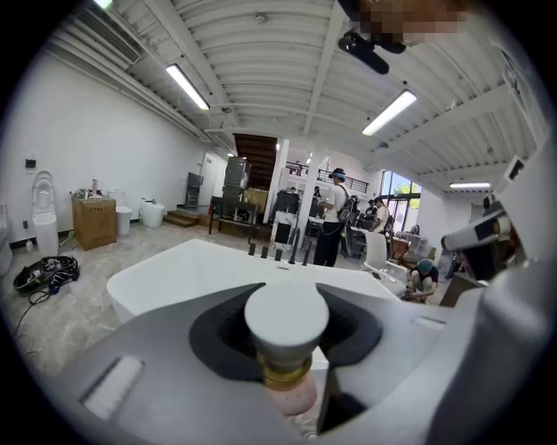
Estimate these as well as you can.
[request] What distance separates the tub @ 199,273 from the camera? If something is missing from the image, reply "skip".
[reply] 84 cm
